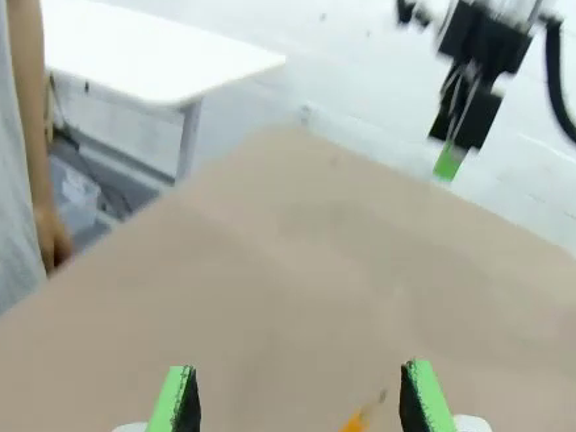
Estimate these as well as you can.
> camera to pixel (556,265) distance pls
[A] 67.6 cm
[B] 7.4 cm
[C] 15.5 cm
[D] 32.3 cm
A
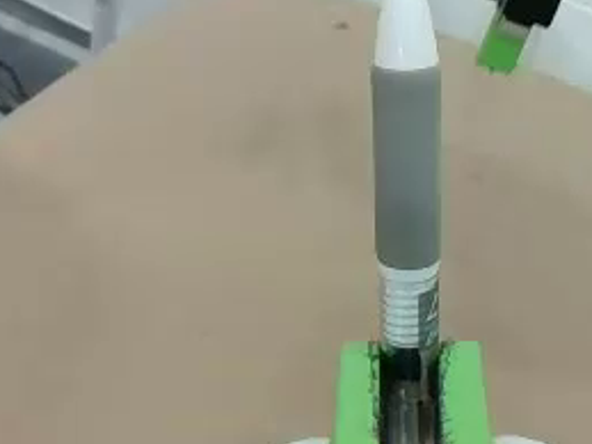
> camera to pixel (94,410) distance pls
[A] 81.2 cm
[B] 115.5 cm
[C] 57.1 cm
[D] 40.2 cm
D
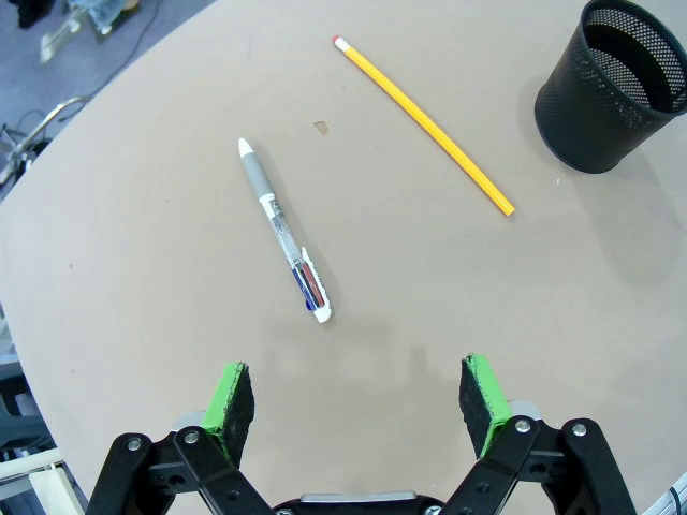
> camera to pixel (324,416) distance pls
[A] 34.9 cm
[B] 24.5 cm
B
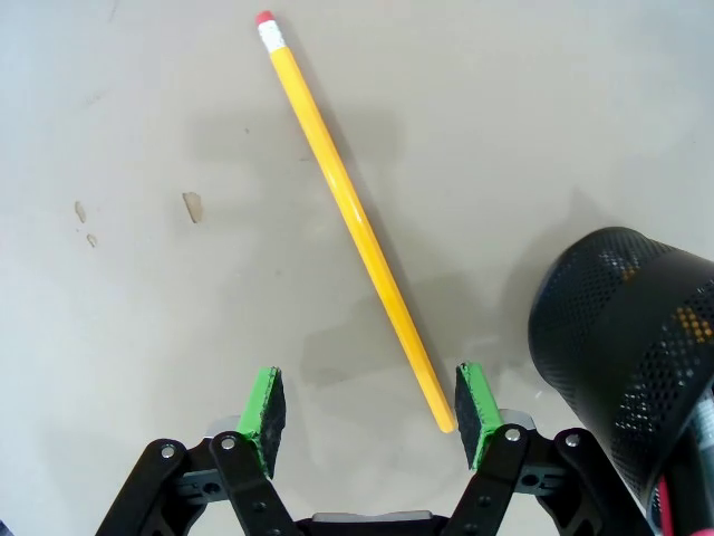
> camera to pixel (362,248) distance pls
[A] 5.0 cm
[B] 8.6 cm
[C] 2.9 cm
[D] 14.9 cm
D
